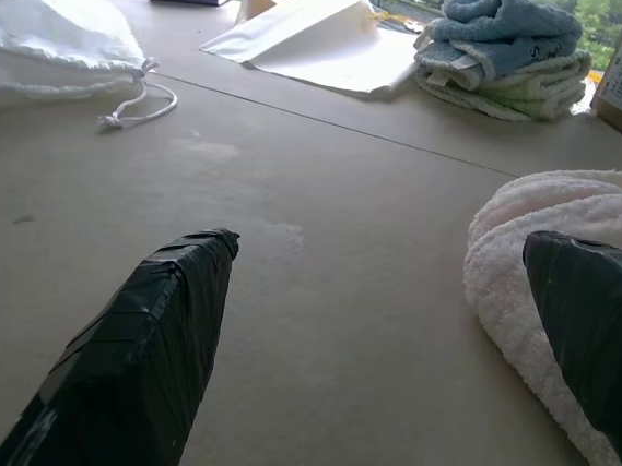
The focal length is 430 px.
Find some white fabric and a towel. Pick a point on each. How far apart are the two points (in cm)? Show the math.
White fabric: pixel (553, 195), depth ≈ 18.8 cm
Towel: pixel (539, 92), depth ≈ 39.4 cm
Gap across the image ≈ 13.7 cm
Depth gap = 39.4 − 18.8 = 20.6 cm
Total distance = √(gap across the image² + depth gap²) = √(13.7² + 20.6²) = 24.7 cm
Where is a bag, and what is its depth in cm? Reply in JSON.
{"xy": [62, 45], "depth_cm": 33.2}
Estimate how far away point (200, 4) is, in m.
0.68
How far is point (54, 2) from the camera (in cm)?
34.5
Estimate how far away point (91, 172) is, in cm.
25.9
